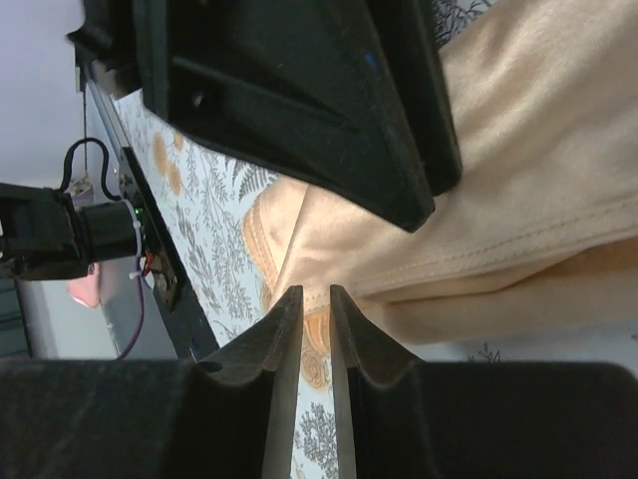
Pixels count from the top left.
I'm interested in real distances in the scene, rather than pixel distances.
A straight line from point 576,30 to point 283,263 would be 5 inches long.
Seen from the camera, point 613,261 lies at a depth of 4 inches.
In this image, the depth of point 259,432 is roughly 2 inches.
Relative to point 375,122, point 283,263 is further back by 3 inches.
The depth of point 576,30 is 4 inches.
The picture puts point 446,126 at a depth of 4 inches.
